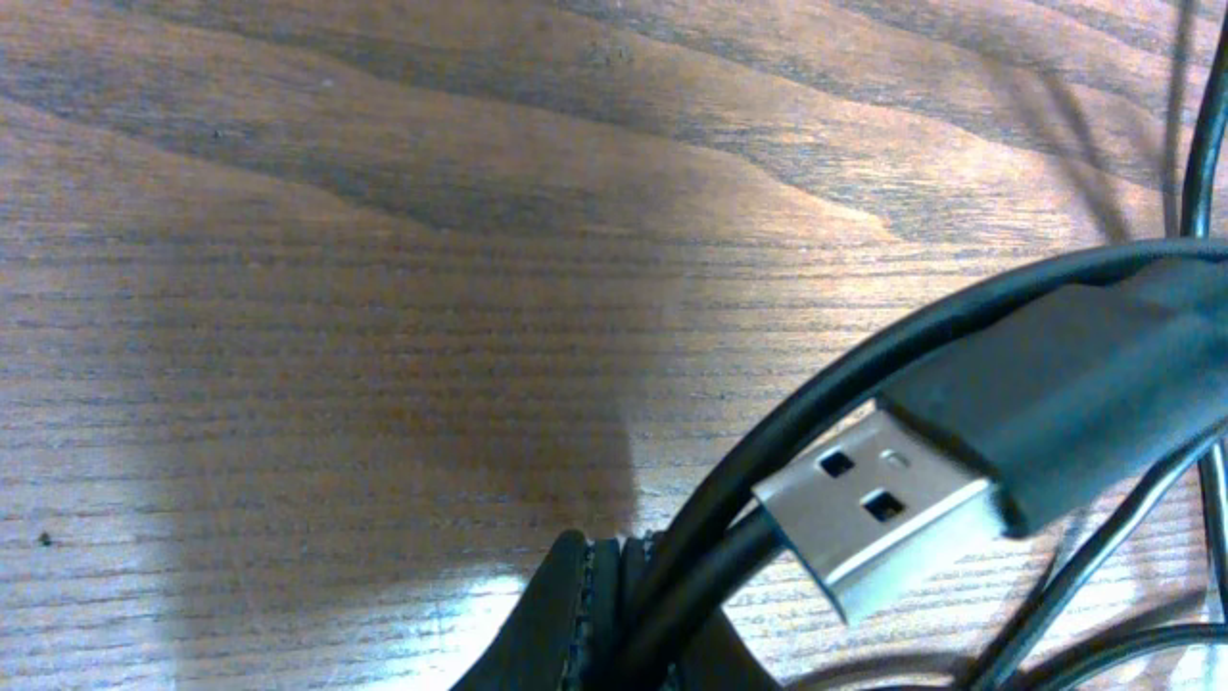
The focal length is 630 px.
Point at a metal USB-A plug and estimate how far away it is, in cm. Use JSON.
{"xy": [879, 507], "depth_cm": 6.6}
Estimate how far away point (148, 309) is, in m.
0.084
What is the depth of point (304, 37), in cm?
8.6
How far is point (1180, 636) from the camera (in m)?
0.148
